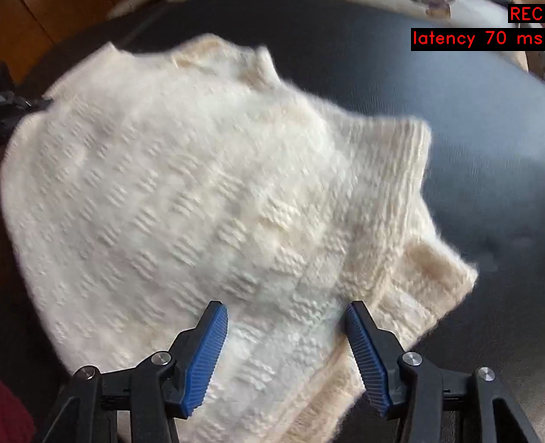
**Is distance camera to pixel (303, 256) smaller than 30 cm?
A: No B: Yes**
B

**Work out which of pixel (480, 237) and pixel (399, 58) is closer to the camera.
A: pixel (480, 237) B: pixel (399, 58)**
A

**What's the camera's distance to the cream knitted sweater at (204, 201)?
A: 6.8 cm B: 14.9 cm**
B

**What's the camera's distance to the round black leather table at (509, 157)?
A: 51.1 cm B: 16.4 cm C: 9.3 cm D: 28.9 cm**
B

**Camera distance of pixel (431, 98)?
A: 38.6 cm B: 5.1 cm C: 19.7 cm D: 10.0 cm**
C

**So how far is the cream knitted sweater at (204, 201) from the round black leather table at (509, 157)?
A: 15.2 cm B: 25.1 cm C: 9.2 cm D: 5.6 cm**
B

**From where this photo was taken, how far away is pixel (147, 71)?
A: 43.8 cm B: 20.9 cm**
B

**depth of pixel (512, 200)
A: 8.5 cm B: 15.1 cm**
B

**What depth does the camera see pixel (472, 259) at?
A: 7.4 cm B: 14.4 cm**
B

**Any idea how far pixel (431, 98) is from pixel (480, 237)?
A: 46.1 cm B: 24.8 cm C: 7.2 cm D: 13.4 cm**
D

